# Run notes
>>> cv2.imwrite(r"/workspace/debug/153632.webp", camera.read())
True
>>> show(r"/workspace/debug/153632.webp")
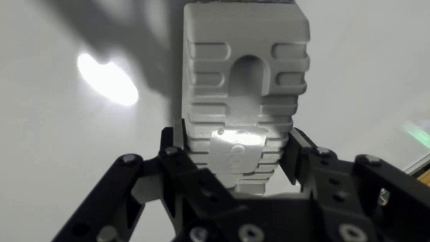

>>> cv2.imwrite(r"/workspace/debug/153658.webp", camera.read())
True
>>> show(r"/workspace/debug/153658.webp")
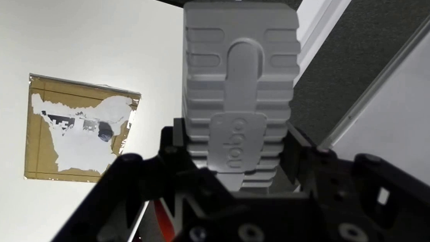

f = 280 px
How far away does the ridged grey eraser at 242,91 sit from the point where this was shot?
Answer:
138mm.
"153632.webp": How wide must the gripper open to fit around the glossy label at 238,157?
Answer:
29mm.
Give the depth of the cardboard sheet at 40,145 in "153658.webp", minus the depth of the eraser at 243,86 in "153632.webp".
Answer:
450mm.
